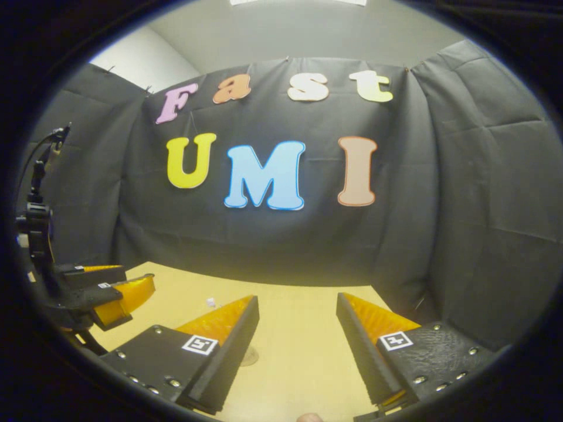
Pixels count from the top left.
I need the depth offset of pixel (190,244) relative to pixel (318,303), please.
Answer: About 26.2 cm further away.
Depth order question: does pixel (302,169) come after pixel (202,206) going away from the camera?
Answer: no
What distance is there between pixel (316,252) and pixel (372,184)?
Answer: About 38.8 cm apart.
